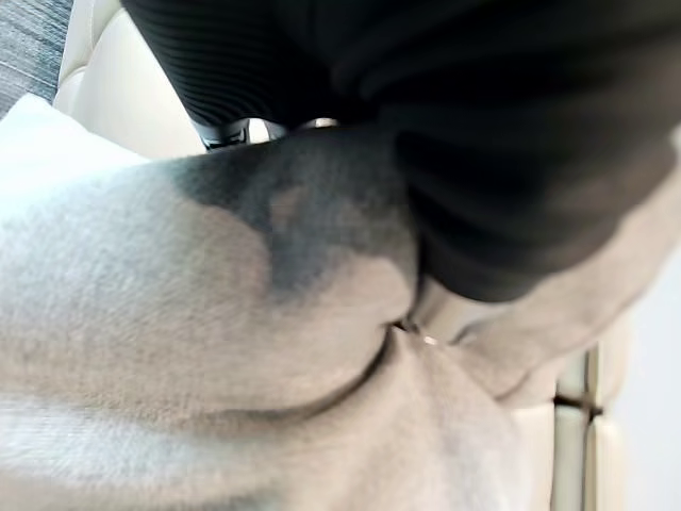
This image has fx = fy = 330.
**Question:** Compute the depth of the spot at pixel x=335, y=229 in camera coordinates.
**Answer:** ~0.081 m

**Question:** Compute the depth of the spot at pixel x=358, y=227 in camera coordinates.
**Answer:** ~0.080 m

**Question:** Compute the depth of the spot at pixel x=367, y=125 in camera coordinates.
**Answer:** ~0.079 m

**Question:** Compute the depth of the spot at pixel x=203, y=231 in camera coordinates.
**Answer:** ~0.084 m

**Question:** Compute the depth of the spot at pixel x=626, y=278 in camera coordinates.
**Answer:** ~0.086 m

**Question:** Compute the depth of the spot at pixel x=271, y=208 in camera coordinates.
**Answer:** ~0.084 m

